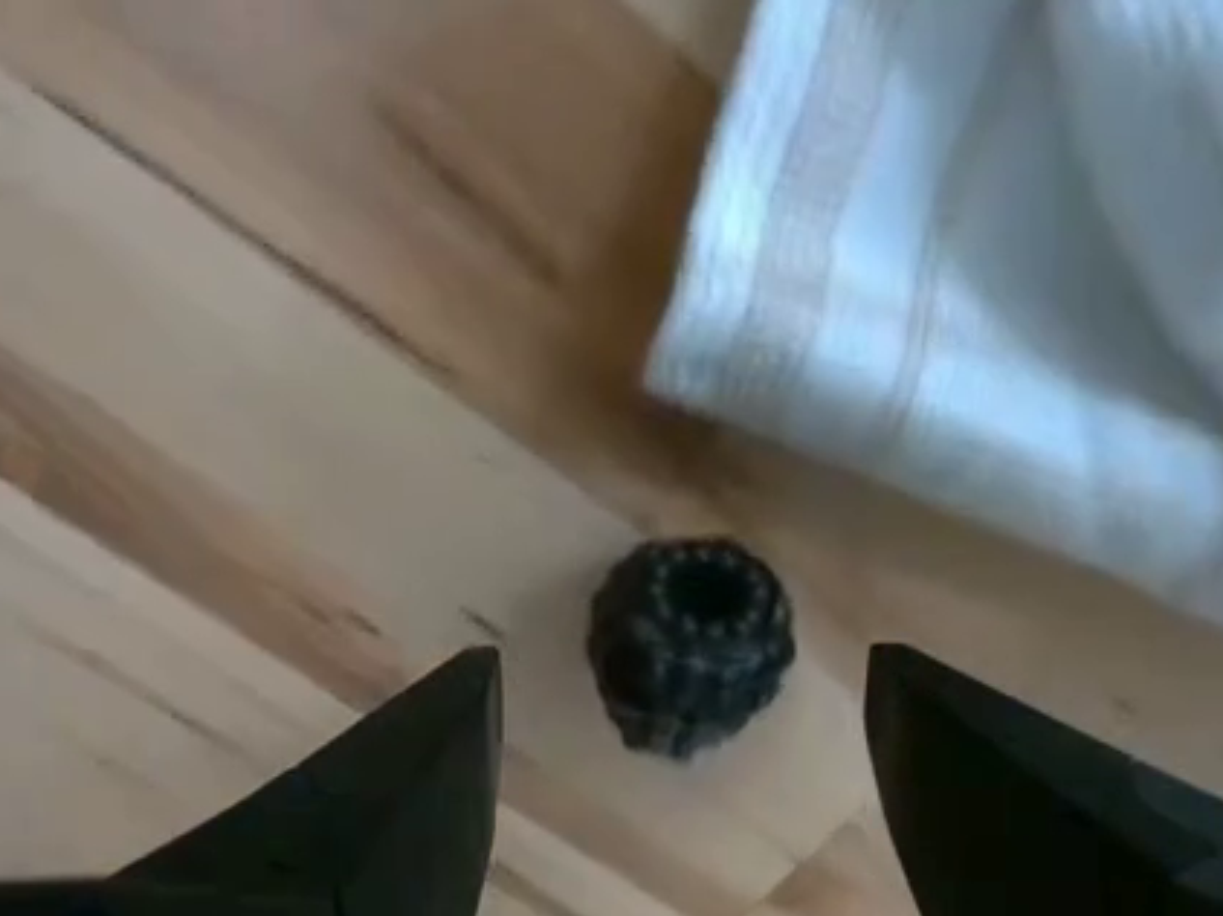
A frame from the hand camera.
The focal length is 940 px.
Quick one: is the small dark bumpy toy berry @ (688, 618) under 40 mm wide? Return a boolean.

True

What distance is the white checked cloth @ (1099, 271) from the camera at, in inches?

3.6 in.

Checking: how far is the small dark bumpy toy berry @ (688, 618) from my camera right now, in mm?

99 mm.

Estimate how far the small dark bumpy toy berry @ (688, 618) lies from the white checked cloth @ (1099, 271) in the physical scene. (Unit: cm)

5.3 cm.

